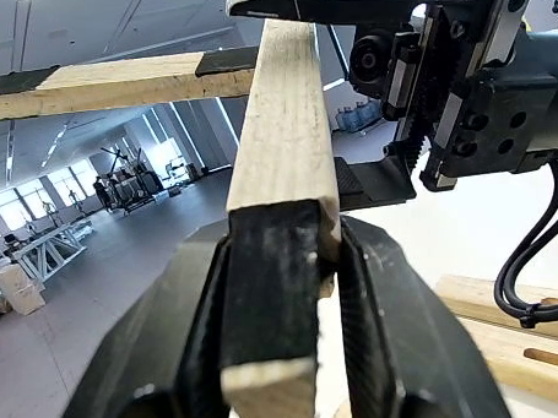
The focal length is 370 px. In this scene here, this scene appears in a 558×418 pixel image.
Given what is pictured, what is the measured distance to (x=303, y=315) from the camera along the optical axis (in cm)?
6.1

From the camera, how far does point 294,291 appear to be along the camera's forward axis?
64mm

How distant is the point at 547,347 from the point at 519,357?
2.0 centimetres

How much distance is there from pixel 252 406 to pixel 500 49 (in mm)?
143

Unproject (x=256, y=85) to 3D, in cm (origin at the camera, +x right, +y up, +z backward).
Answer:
(-0.7, 3.8, -11.5)

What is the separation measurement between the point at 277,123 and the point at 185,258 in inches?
1.88

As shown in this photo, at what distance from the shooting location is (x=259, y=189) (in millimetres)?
81

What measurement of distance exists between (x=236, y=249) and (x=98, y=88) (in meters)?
0.121

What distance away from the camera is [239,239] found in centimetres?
7.2

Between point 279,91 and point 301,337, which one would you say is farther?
point 279,91

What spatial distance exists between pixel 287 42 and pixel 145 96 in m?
0.065

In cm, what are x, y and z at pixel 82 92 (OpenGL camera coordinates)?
(-8.0, 4.8, -15.8)

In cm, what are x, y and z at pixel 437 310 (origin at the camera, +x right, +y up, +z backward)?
(2.7, -1.7, -6.1)

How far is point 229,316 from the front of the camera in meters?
0.063

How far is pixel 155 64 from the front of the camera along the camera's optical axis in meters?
0.164

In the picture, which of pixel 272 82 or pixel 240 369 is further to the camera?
pixel 272 82

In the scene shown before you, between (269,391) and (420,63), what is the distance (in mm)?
144

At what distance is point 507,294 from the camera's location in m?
0.203

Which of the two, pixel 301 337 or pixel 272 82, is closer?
pixel 301 337

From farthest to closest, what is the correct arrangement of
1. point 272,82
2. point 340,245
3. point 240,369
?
1. point 272,82
2. point 340,245
3. point 240,369

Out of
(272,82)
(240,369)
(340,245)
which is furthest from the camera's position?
(272,82)

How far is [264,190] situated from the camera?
8.1 centimetres

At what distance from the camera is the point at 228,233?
0.258ft
